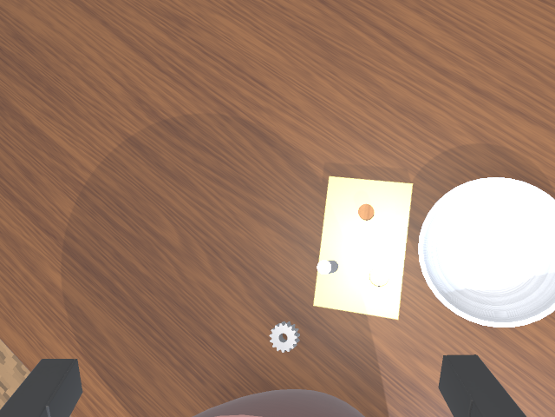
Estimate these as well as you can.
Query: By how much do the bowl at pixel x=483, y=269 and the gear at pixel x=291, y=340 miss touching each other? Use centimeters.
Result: around 9.6 cm
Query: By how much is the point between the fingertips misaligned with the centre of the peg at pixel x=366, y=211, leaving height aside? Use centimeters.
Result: around 6.3 cm
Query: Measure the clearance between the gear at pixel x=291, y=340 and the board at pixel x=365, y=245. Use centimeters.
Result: around 2.1 cm
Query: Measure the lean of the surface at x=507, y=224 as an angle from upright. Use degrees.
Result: around 89°
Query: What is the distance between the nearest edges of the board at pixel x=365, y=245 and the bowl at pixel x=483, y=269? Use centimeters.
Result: around 1.2 cm
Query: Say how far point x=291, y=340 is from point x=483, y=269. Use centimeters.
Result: around 13.8 cm
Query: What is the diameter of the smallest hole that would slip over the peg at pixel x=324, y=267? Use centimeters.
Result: around 0.9 cm
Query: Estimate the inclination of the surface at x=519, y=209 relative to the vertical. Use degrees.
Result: around 54°
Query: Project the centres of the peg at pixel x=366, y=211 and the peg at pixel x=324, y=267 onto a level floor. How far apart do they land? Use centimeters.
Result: around 4.5 cm
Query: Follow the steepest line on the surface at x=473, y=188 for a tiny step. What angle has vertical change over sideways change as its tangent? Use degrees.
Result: around 55°
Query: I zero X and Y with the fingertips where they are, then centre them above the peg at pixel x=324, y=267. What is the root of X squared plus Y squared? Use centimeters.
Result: around 2.4 cm
